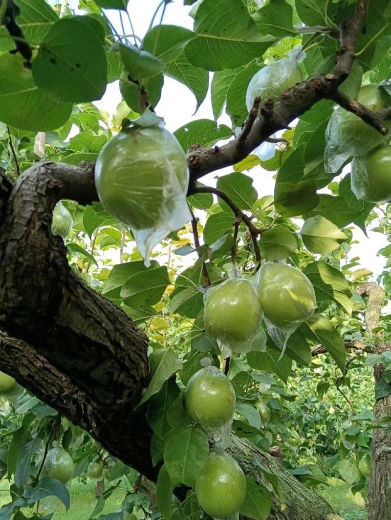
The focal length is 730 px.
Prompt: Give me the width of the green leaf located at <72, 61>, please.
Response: Around 2.7 inches.

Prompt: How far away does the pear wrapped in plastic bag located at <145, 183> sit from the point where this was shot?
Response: Around 28.2 inches.

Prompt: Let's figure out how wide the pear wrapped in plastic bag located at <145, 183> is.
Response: Around 3.6 inches.

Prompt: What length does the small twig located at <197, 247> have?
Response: Around 4.6 inches.

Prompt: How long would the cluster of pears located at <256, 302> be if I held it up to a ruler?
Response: Around 5.6 inches.

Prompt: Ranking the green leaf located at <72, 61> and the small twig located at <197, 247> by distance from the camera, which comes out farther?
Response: The small twig.

